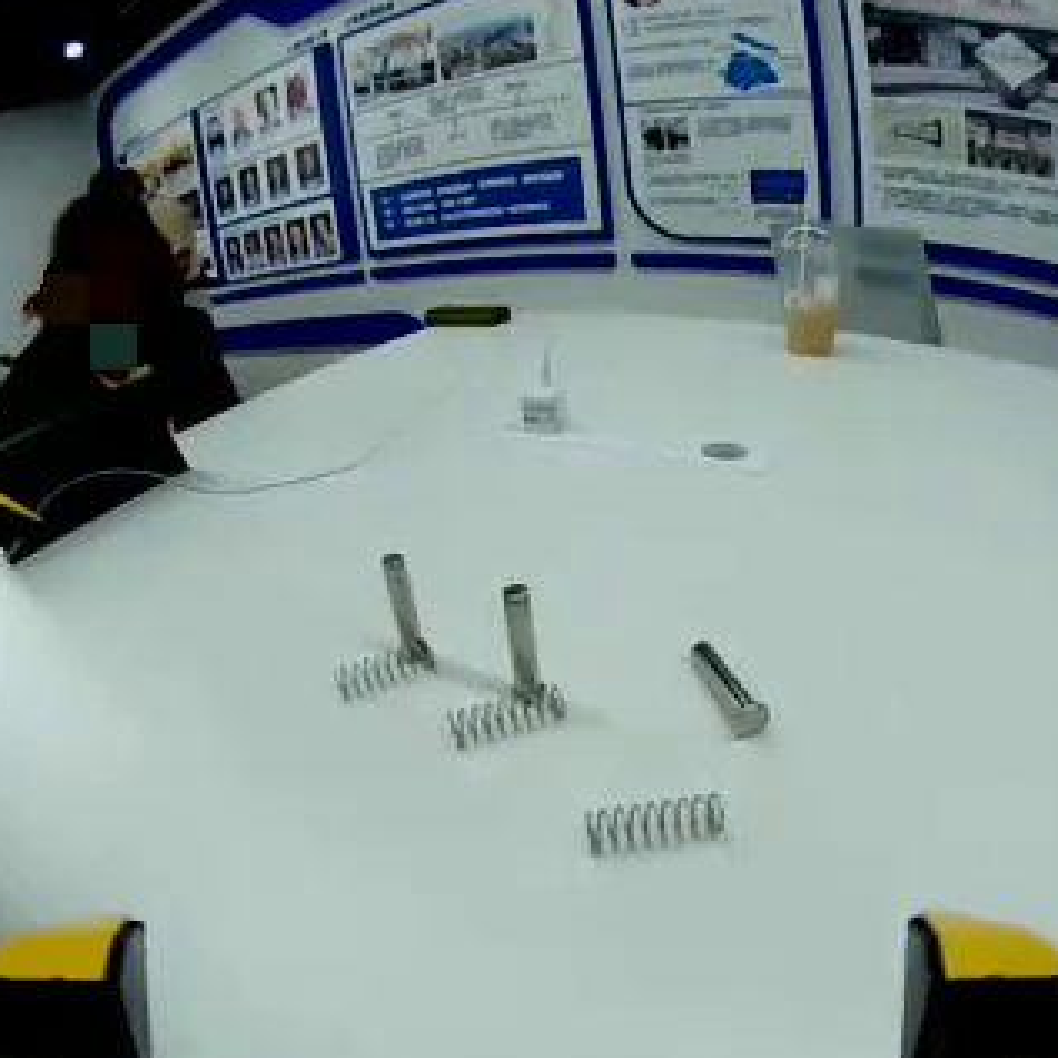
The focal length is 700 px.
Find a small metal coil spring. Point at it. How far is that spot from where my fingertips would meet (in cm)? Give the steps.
Where the fingertips would meet: at (550, 919), depth ≈ 12.5 cm
Small metal coil spring: at (639, 826), depth ≈ 25.6 cm
Forward = object depth - fingertip depth = 25.6 - 12.5 = 13.1 cm
Right of the fingertips ≈ 3.8 cm
Down from the fingertips ≈ 2.5 cm
Distance = √(forward² + right² + down²) = √(13.1² + 3.8² + 2.5²) = 13.9 cm
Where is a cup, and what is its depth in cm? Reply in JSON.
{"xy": [809, 292], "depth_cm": 79.0}
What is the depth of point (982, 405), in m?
0.652
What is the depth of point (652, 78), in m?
1.785
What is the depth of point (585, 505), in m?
0.503
